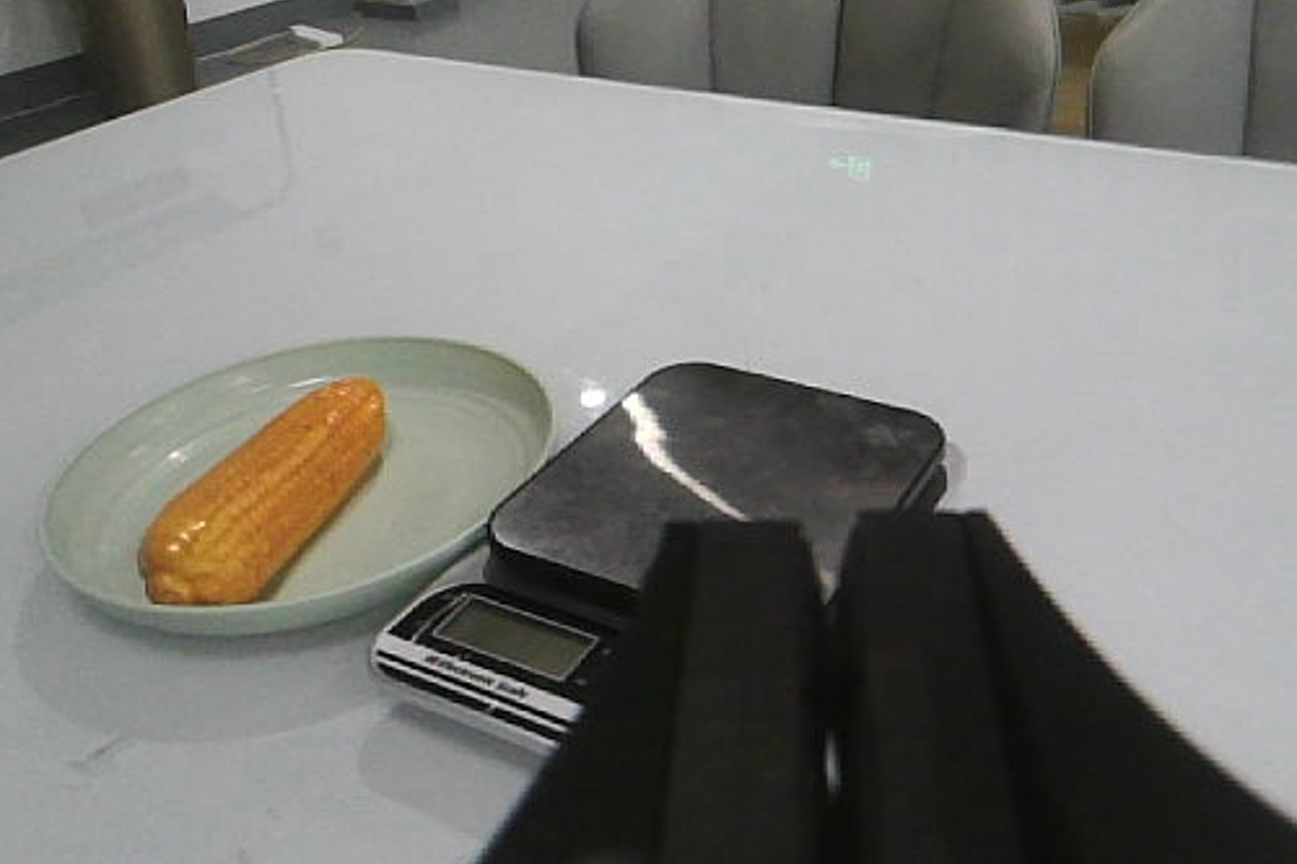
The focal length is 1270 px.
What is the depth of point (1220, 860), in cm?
6.6
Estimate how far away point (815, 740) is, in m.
0.080
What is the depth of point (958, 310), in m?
0.696
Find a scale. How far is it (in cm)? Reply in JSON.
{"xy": [504, 644], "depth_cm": 42.6}
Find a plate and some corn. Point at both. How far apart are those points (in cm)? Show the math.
Plate: at (470, 416), depth: about 58.7 cm
Corn: at (216, 546), depth: about 45.6 cm
Gap across the image: about 6.3 cm
Depth gap = 58.7 - 45.6 = 13.1 cm
Total distance = sqrt(gap across the image^2 + depth gap^2) = sqrt(6.3^2 + 13.1^2) = 14.5 cm
